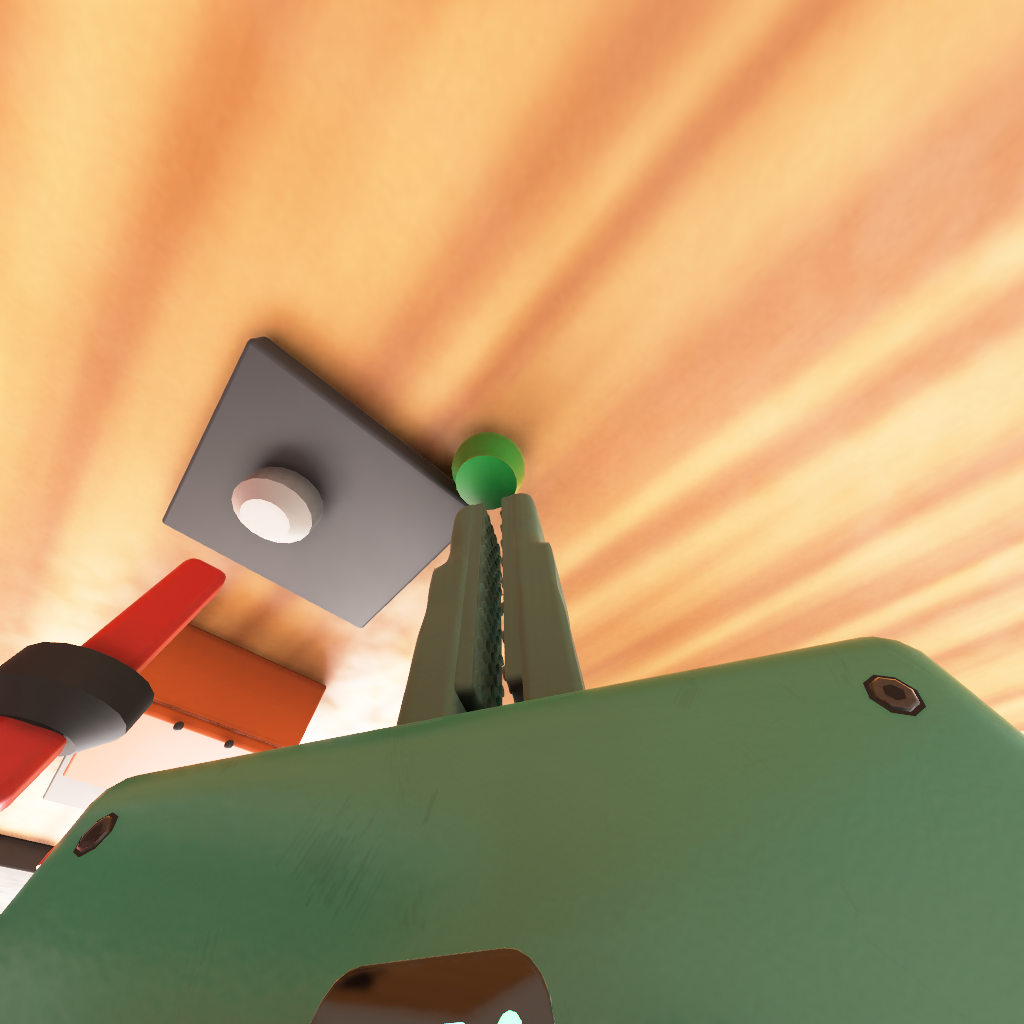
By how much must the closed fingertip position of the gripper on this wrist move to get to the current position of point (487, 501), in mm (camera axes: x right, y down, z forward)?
(-4, 0, -13)

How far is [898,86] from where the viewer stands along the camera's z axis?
0.093 metres

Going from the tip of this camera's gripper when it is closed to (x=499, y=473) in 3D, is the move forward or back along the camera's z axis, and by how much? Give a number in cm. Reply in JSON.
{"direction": "back", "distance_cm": 1.9}

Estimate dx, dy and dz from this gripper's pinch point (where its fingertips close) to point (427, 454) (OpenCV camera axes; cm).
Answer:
(-3.0, -2.0, 0.3)

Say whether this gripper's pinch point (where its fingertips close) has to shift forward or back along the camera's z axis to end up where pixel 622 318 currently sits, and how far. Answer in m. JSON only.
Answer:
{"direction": "back", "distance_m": 0.024}

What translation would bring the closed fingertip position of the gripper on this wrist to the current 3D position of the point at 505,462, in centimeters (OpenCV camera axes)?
(0.2, -1.3, -2.1)

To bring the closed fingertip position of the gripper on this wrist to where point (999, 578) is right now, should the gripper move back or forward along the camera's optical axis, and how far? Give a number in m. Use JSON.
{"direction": "forward", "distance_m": 0.033}

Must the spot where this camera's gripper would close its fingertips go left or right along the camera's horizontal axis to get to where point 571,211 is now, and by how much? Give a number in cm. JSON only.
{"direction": "right", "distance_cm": 2.2}

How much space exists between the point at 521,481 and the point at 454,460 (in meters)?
0.026

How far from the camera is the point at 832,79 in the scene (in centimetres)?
9.3

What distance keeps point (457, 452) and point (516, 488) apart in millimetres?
26

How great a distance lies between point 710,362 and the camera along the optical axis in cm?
12.9

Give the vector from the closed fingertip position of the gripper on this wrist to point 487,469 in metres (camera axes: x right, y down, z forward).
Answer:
(-0.004, -0.011, -0.020)

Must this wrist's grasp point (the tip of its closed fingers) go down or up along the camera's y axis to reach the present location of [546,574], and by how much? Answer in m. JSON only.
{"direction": "down", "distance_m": 0.019}

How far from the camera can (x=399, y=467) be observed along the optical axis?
14.2 centimetres

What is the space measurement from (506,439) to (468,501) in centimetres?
2.7

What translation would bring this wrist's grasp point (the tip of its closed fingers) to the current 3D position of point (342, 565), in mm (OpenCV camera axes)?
(-74, 29, 22)

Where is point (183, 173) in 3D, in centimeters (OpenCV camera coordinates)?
(-9.5, -9.7, 10.4)

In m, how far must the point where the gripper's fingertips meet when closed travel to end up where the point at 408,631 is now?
0.109

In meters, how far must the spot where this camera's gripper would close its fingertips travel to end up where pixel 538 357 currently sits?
0.055
